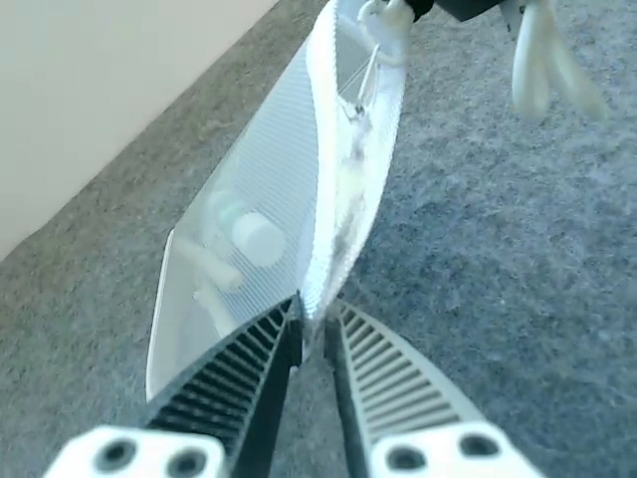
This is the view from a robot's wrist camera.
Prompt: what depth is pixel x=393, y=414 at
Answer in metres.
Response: Estimated at 0.086 m.

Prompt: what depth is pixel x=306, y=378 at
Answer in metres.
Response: Estimated at 0.226 m.

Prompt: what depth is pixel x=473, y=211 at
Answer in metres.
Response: Estimated at 0.233 m.

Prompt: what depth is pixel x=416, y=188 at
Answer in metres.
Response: Estimated at 0.256 m.

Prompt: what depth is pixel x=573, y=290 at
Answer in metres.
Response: Estimated at 0.192 m.

